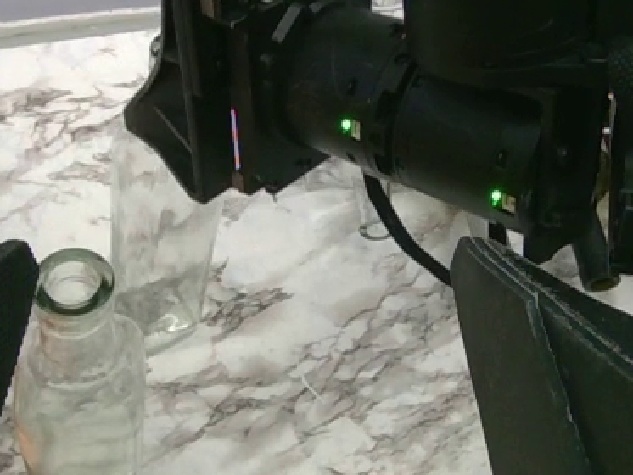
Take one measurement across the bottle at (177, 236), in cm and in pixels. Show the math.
Real size ≈ 6.1 cm
Edges: (112, 236), (216, 236)
Size in pixels = 216 - 112 = 104 px
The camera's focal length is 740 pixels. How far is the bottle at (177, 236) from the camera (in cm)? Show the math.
Distance from the camera = focal length * real size / size in pixels = 740 * 6.1 / 104 = 43.4 cm
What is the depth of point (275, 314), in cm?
55.7
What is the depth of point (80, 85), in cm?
67.7
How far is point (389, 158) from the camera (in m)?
0.251
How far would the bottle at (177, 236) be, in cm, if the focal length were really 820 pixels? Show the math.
Distance from the camera = focal length * real size / size in pixels = 820 * 6.1 / 104 = 48.1 cm
